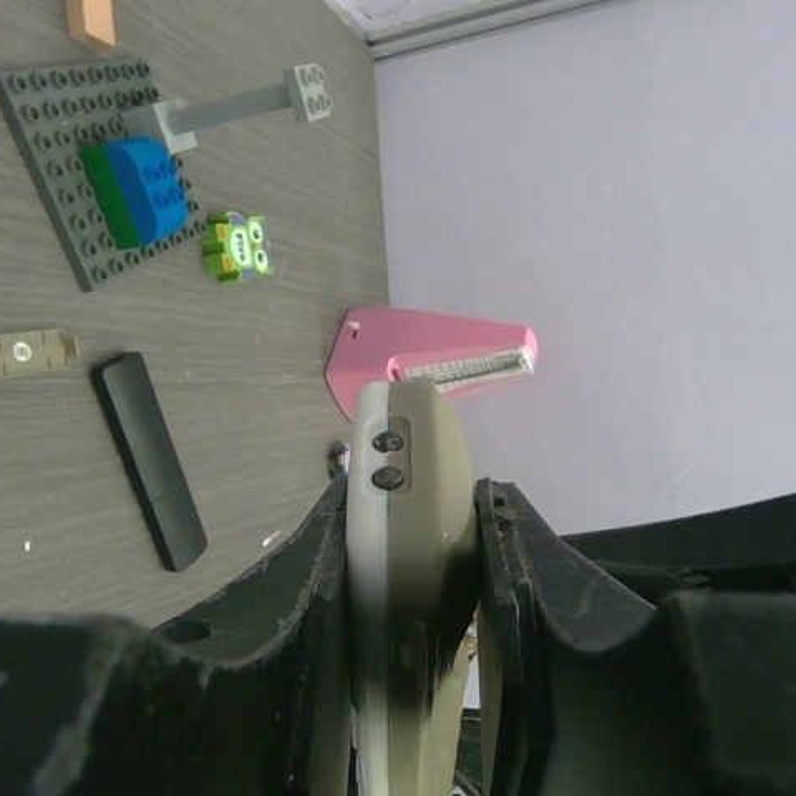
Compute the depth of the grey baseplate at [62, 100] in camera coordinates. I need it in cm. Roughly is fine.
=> About 43 cm
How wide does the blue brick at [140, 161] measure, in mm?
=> About 36 mm
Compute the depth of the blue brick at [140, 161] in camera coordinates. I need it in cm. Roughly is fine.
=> About 43 cm
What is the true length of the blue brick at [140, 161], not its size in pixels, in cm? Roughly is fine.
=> About 6 cm
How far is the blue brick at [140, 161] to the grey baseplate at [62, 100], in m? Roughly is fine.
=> About 0.06 m
